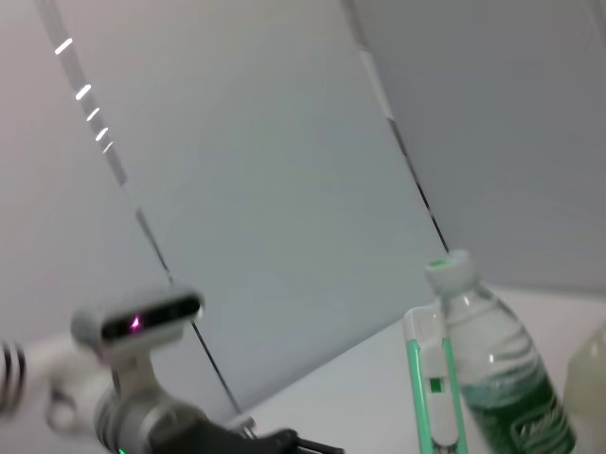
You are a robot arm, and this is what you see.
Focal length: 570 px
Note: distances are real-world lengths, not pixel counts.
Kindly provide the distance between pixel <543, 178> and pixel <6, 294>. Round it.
My estimate is 70 cm.
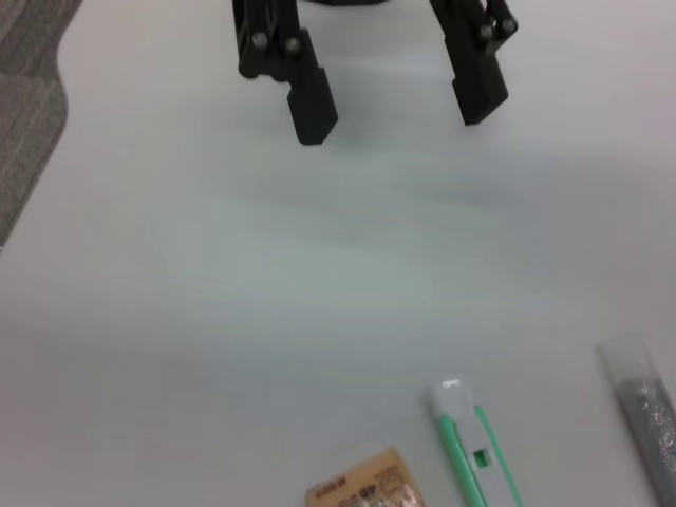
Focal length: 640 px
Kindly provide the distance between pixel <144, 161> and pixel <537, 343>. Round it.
My estimate is 18 cm.
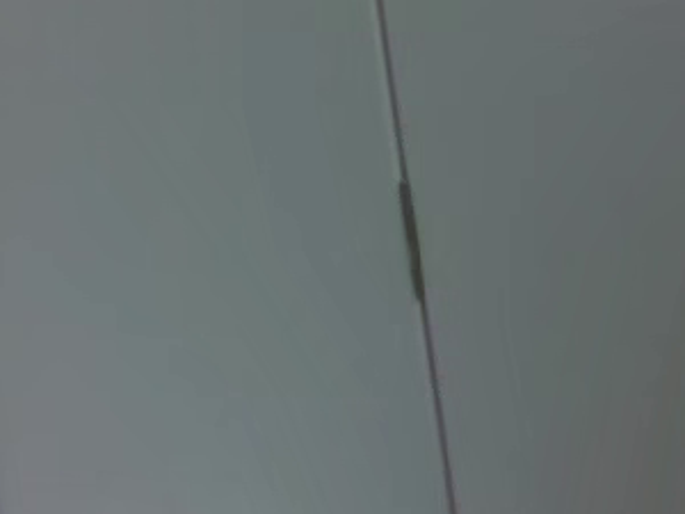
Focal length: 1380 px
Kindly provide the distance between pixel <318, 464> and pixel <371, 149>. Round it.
My estimate is 15 cm.
